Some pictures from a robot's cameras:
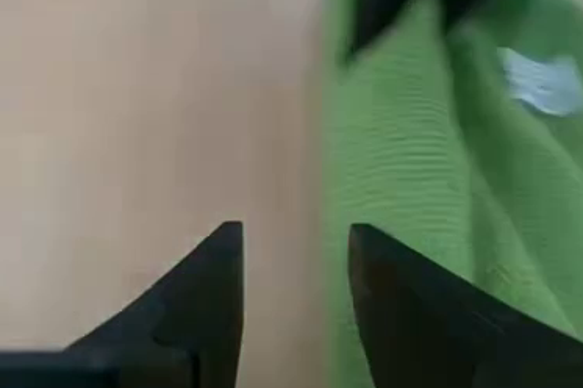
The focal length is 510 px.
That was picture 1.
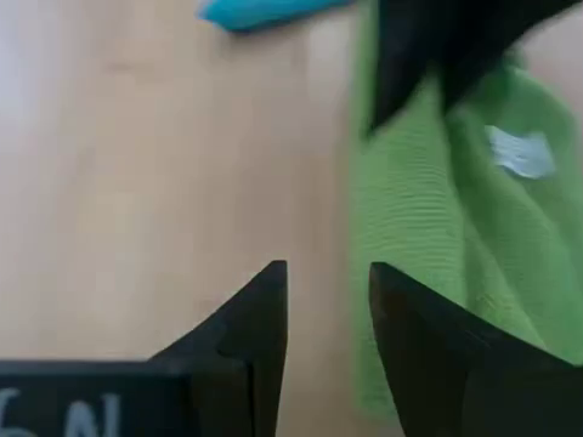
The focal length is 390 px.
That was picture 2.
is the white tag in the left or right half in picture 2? right
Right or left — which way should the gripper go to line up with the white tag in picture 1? right
